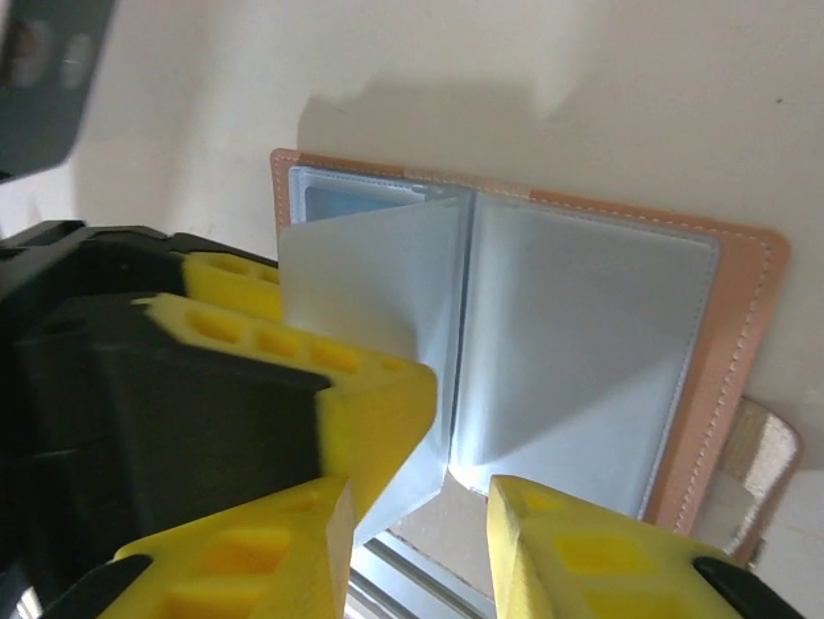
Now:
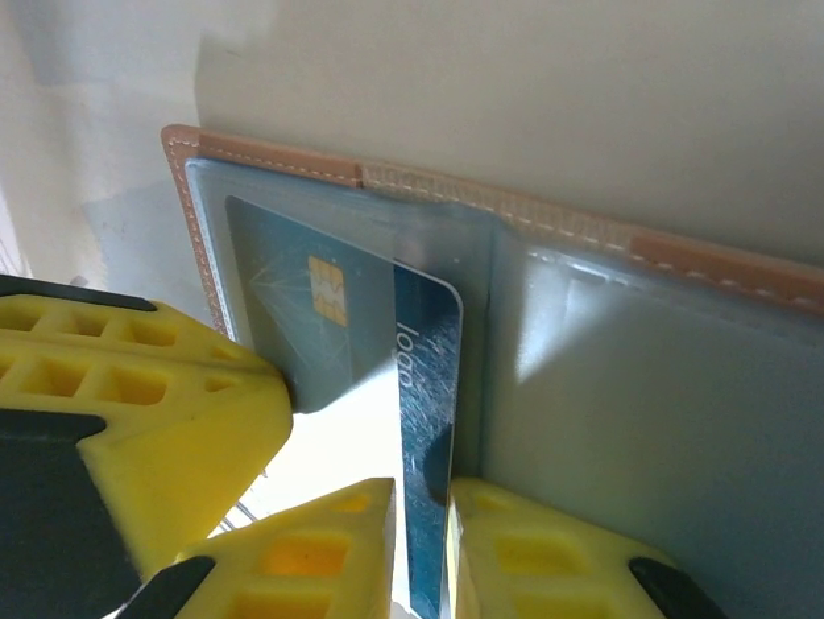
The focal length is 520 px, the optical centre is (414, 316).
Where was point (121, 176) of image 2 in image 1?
[217, 187]
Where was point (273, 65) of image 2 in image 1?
[357, 118]
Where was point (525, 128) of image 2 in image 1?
[487, 148]
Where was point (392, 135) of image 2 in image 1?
[422, 153]
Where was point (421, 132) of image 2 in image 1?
[438, 151]
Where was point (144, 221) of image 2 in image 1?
[228, 218]
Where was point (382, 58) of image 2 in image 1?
[421, 116]
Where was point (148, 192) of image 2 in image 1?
[239, 197]
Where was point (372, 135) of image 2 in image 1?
[411, 153]
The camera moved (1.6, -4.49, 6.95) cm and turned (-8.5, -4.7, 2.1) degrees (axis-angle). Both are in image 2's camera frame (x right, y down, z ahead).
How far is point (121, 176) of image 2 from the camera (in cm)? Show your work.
Match in image 1: (217, 187)
Lens distortion: small
With the camera's turn undone = (217, 187) rotated by (8.5, 4.7, -2.1) degrees = (250, 113)
Parallax in x = 250 - 121 = 129 px
Pixels from centre = 250 - 414 = -164 px
Depth = (focal length * move right - pixels from centre * move ahead) / parallax = (520 * 1.6 - (-164) * 6.95) / 129 = (832 - (-1139.8)) / 129 = 1971.8 / 129 = 15.3 cm
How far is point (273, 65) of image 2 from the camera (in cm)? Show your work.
Match in image 1: (357, 118)
Lens distortion: small
With the camera's turn undone = (357, 118) rotated by (8.5, 4.7, -2.1) degrees = (388, 27)
Parallax in x = 388 - 273 = 115 px
Pixels from centre = 388 - 414 = -26 px
Depth = (focal length * move right - pixels from centre * move ahead) / parallax = (520 * 1.6 - (-26) * 6.95) / 115 = (832 - (-180.7)) / 115 = 1012.7 / 115 = 8.8 cm
